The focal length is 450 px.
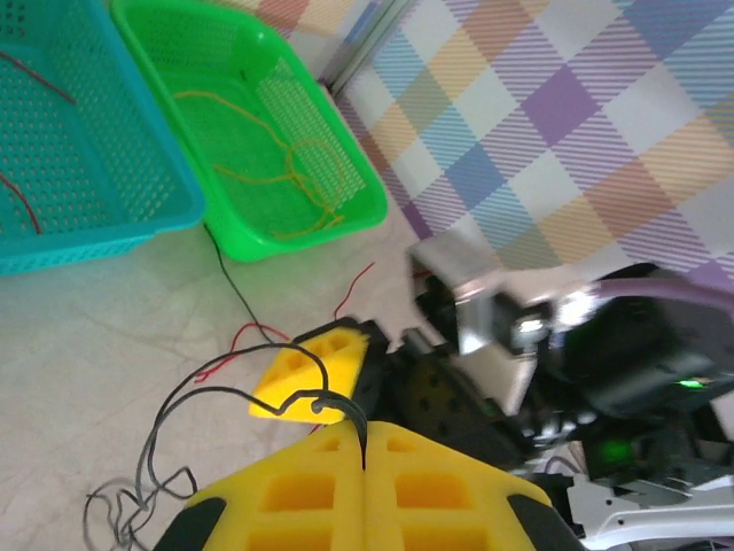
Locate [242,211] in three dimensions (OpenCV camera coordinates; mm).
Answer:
(-153, -85, 585)

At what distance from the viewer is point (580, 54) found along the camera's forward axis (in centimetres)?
65.7

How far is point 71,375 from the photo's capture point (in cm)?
38.2

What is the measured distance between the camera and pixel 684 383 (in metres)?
0.197

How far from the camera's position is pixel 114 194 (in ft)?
1.565

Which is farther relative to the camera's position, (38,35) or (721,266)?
(721,266)

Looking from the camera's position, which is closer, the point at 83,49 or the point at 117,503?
the point at 117,503

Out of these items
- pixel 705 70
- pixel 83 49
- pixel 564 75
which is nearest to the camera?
pixel 83 49

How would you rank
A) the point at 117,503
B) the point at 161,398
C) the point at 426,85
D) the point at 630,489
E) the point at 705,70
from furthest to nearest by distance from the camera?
the point at 426,85 > the point at 705,70 > the point at 161,398 > the point at 117,503 > the point at 630,489

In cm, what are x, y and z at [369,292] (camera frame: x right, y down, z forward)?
(1.4, 2.2, 66.5)

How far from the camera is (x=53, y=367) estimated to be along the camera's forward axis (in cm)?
37.7

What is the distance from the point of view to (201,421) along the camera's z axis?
0.430 m

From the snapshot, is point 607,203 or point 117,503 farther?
point 607,203

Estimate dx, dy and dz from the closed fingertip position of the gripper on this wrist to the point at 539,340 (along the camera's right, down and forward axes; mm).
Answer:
(70, -10, 85)

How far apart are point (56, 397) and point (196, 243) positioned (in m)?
0.217

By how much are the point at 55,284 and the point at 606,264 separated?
723mm

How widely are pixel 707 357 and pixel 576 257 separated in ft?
1.881

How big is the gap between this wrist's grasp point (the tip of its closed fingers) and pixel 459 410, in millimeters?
118

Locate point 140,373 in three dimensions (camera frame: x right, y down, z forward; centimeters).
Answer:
(-20.5, 9.0, 41.7)

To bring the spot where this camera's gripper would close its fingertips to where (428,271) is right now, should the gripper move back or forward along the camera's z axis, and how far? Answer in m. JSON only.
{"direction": "forward", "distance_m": 0.097}

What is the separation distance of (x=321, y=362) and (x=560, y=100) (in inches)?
25.70

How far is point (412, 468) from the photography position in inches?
2.82

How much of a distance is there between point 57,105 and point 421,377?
0.515m

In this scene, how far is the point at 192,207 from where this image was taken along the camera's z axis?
41.5 centimetres

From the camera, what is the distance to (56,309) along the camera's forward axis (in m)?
0.400

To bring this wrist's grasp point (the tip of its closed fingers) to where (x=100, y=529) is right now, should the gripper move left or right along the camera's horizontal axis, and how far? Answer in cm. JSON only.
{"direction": "left", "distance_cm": 20.1}

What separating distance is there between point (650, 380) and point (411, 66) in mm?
770
